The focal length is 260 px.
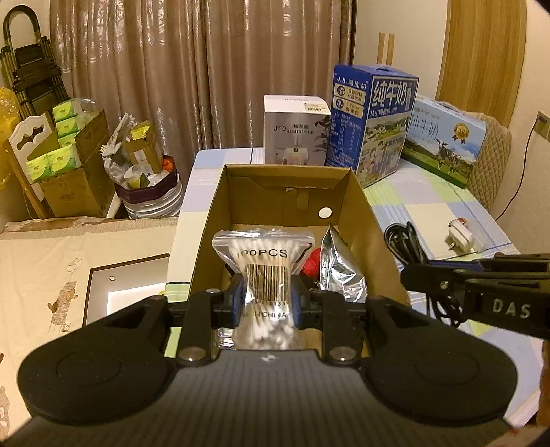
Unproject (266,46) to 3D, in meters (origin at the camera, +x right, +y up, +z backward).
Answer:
(-0.012, 0.990, -1.255)

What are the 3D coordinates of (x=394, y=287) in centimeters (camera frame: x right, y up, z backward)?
(13.8, -7.7, -25.1)

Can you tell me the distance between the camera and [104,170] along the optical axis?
100.2 centimetres

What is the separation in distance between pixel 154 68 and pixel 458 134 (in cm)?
152.2

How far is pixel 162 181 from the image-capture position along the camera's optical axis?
1.035 meters

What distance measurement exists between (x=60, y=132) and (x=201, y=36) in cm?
90.6

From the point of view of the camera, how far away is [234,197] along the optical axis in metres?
0.450

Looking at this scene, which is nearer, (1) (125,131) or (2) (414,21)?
(2) (414,21)

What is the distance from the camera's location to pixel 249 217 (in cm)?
48.1

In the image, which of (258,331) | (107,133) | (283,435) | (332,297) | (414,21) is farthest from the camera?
(107,133)

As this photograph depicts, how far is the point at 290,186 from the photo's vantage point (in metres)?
0.431

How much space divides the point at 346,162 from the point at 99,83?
158.8cm

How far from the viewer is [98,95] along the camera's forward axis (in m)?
1.250

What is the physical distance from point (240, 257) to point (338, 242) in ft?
0.729

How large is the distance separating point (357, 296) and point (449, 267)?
18.0cm

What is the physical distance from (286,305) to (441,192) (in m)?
0.673

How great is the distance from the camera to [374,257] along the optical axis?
311 mm

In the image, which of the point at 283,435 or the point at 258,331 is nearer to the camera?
the point at 283,435

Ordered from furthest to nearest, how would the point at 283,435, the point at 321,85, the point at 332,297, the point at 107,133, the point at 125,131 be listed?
the point at 321,85, the point at 107,133, the point at 125,131, the point at 332,297, the point at 283,435

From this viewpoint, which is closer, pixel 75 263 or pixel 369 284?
pixel 369 284

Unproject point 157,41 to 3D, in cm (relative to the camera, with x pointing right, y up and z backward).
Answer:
(-63.9, 101.1, -111.9)

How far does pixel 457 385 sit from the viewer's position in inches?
1.49

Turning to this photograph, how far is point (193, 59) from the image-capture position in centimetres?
121.8
